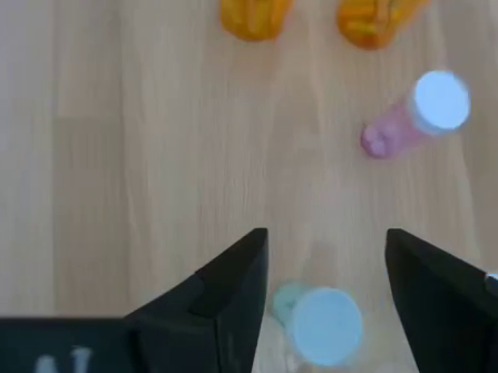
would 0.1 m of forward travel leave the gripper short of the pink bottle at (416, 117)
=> no
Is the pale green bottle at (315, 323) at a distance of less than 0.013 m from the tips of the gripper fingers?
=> no
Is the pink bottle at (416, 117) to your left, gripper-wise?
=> no
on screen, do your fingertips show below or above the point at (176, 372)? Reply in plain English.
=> In the photo, the fingertips are above the point at (176, 372).
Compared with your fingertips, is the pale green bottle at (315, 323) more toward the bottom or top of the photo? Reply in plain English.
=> The pale green bottle at (315, 323) is nearer the bottom of the photo than the fingertips.
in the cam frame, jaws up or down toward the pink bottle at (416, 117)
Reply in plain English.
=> That's a move up.
